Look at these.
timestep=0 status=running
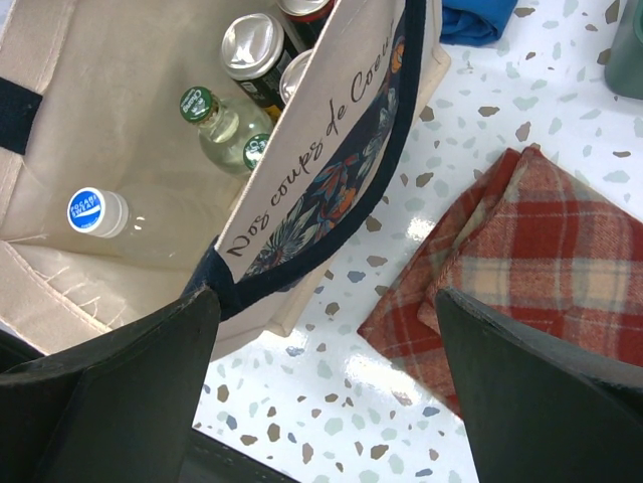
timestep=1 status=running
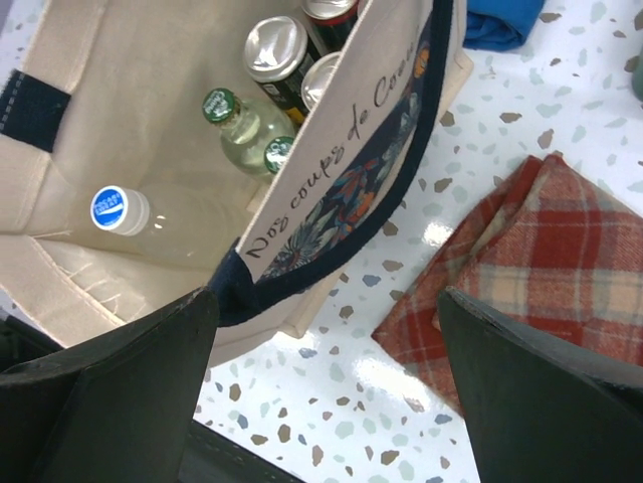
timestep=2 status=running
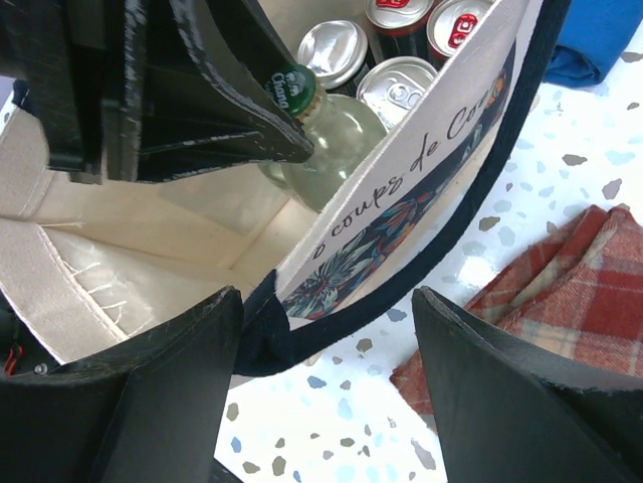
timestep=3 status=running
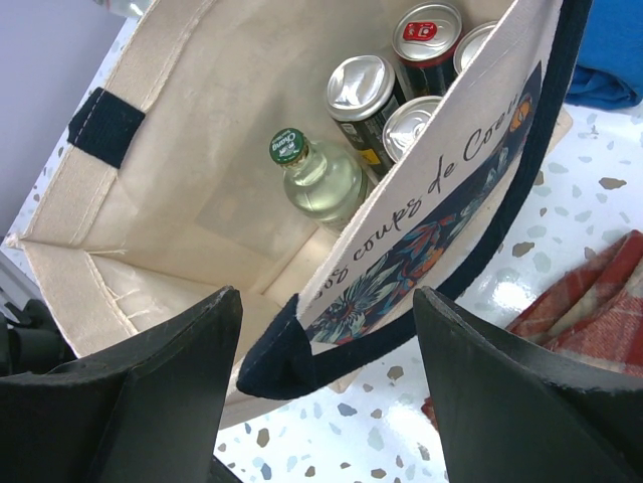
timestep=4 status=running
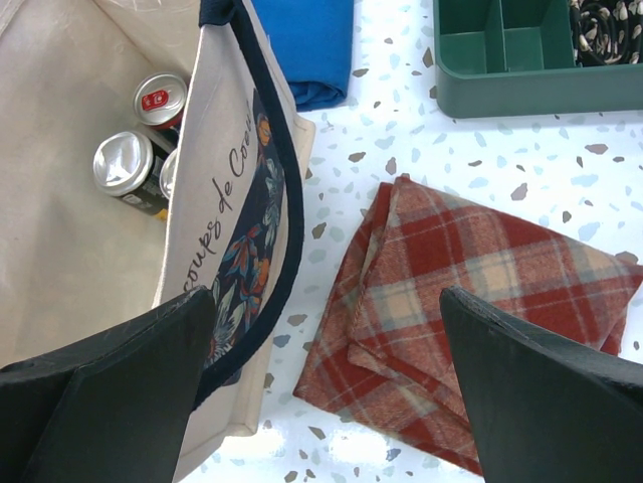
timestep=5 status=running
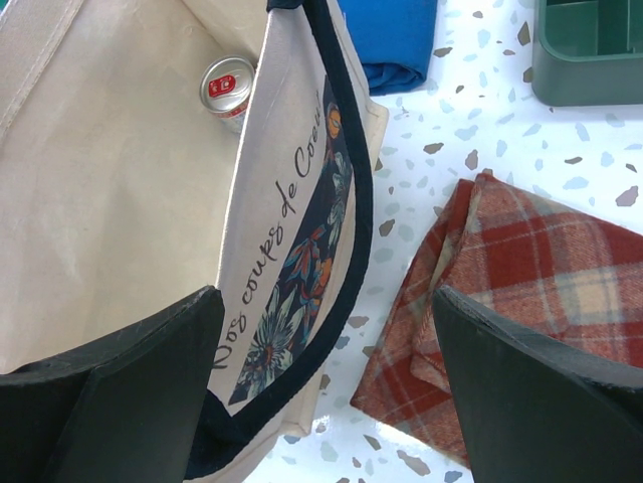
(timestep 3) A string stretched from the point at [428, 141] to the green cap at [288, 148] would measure 129 mm.
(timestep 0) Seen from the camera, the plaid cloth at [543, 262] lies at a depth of 337 mm.
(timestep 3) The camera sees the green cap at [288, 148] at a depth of 272 mm.
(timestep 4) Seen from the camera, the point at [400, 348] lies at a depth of 361 mm.
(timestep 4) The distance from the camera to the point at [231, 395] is 335 mm.
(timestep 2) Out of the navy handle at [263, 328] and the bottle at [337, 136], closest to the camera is the navy handle.
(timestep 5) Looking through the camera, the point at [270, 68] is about 164 mm away.
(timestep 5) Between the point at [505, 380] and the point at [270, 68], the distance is 144 mm.
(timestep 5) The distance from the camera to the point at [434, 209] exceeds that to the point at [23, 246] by 136 mm.
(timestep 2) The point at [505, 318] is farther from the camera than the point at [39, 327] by 131 mm.
